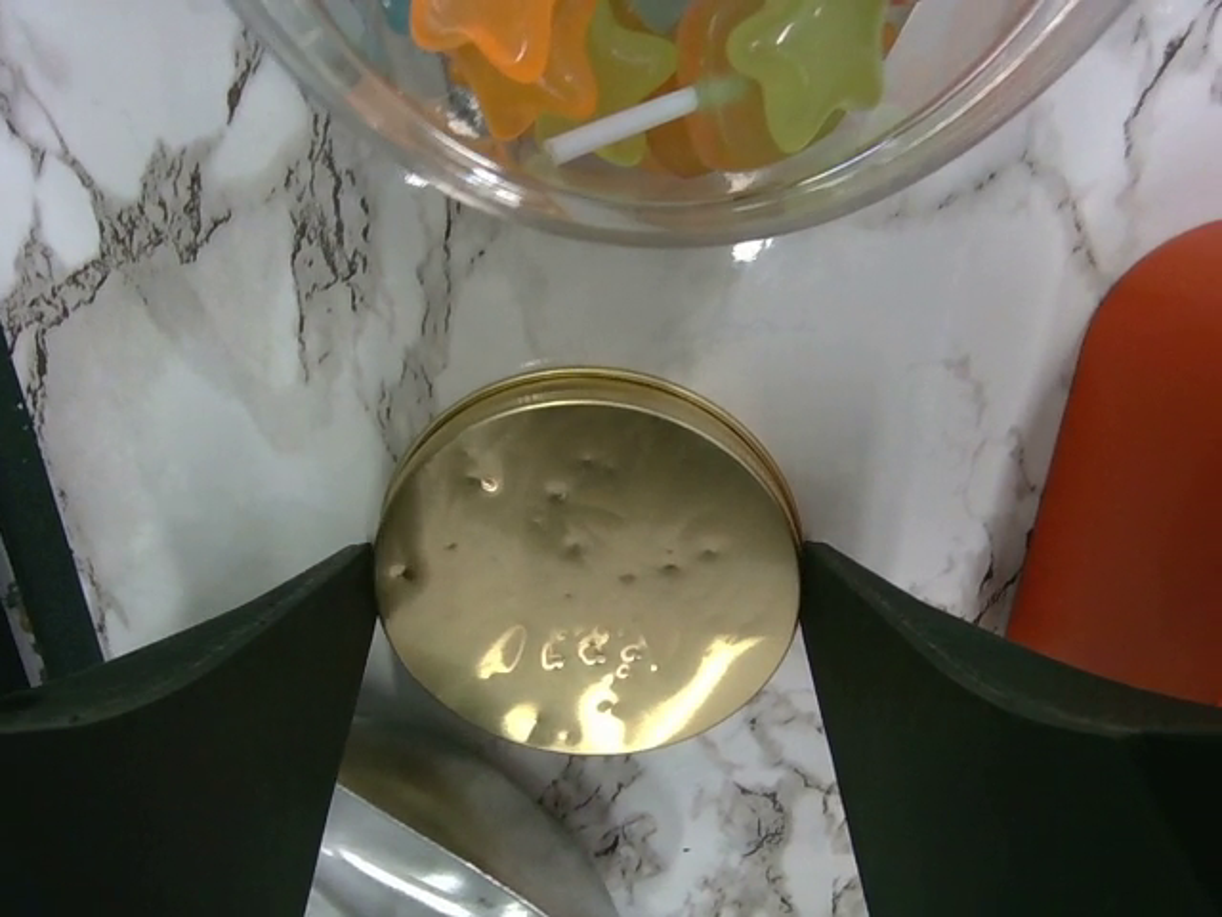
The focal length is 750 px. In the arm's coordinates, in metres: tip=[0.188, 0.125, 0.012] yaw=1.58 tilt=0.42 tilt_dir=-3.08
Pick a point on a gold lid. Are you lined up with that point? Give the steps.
Gold lid: at (587, 535)
Spot straight below the gripper: (585, 561)
Error right in the image: about 0.001 m
Error up in the image: about 0.012 m
Image right, in the arm's axes = (cos(yaw), sin(yaw)) = (cos(1.58), sin(1.58)) = (-0.009, 1.000)
Image up, in the arm's axes = (-sin(yaw), cos(yaw)) = (-1.000, -0.009)
Move = error right * image right + error up * image up = 0.001 * (-0.009, 1.000) + 0.012 * (-1.000, -0.009) = (-0.012, 0.001) m
Goal = tip + move = (0.188, 0.125) + (-0.012, 0.001) = (0.176, 0.126) m
Distance to move = sqrt((-0.012)^2 + 0.001^2) = 0.012 m
Lined up (within 0.02 m)? 0.012 < 0.02, so yes
